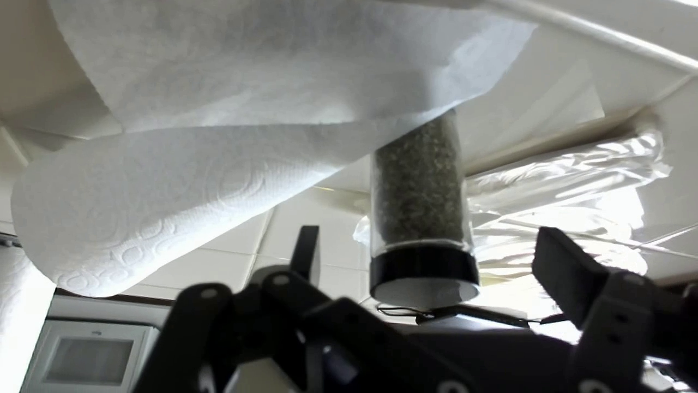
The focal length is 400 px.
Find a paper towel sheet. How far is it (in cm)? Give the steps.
Pixel: (192, 63)
Edges: (81, 65), (508, 65)
Span in pixels = 508 - 81 = 427 px
True span ~ 16.8 cm
Distance from the camera = focal length * true span / span in pixels = 400 * 16.8 / 427 = 15.7 cm
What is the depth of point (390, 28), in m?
0.154
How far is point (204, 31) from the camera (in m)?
0.157
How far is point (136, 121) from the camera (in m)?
0.194
